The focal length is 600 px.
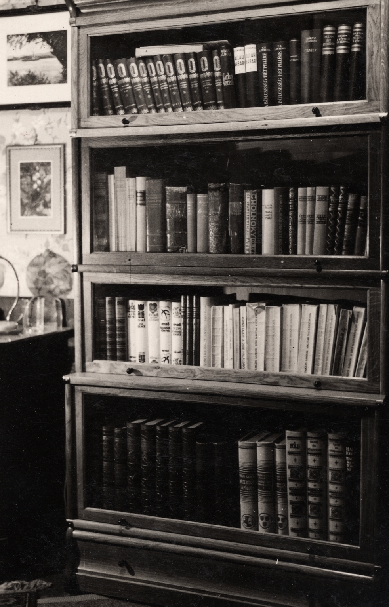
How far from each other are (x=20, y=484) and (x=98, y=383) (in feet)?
1.71

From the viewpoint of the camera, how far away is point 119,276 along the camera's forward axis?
194cm

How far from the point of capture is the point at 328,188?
1.77 meters

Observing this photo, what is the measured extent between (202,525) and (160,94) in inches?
54.0

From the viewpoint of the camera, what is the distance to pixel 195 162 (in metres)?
1.95

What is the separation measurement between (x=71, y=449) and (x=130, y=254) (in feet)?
2.22

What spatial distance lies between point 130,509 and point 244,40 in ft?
5.08

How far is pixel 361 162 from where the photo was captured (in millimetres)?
1728

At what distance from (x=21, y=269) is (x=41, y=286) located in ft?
0.37

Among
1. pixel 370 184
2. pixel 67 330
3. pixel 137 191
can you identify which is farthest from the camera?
pixel 67 330

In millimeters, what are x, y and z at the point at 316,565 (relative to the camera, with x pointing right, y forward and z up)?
(359, 1759, -772)

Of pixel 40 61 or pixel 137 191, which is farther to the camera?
pixel 40 61

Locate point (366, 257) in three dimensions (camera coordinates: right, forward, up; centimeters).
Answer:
(48, 169, 13)

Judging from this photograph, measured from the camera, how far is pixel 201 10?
180cm

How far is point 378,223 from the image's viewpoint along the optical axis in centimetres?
166

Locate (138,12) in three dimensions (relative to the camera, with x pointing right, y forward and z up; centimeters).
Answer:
(-17, 186, 90)

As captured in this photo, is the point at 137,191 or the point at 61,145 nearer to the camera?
the point at 137,191

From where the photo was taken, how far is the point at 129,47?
6.42ft

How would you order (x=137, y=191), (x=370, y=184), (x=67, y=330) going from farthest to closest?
1. (x=67, y=330)
2. (x=137, y=191)
3. (x=370, y=184)

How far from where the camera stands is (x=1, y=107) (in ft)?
7.92

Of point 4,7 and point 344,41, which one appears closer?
point 344,41

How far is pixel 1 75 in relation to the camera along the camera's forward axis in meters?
2.41

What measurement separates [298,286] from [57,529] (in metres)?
1.33
